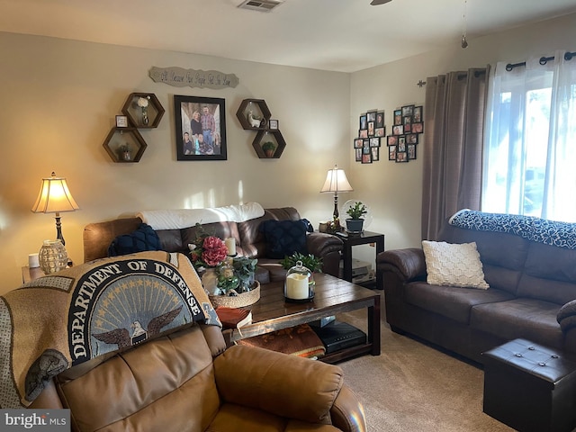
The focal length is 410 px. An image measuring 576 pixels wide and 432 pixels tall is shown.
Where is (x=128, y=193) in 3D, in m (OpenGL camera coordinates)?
(-1.53, 0.22, -3.93)

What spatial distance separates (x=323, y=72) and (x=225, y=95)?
133cm

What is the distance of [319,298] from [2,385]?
186 cm

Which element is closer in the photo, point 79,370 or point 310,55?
point 79,370

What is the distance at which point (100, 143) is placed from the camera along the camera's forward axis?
3.78 metres

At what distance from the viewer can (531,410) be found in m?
2.03

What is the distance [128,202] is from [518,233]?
3385mm

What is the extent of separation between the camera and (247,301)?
8.61 feet

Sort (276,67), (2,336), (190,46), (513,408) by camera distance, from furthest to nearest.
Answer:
(276,67), (190,46), (513,408), (2,336)

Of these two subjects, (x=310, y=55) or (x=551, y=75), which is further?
(x=310, y=55)

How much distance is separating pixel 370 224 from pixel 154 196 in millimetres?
2527

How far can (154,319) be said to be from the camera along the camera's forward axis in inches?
63.8

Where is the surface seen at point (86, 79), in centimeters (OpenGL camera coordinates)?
(-180, 122, -366)

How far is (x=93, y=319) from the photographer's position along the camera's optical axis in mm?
1465

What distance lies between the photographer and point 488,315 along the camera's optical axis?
103 inches

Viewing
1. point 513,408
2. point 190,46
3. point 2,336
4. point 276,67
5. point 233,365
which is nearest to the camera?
point 2,336

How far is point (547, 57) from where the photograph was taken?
10.6 feet

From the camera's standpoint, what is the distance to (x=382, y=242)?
4418 millimetres

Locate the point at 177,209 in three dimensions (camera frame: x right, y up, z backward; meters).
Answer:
(-1.12, 0.07, -4.15)

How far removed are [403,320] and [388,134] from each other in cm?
231

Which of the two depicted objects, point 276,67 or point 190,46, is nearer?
point 190,46

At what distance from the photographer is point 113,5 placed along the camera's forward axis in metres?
2.79

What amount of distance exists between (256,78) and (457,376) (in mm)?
3461
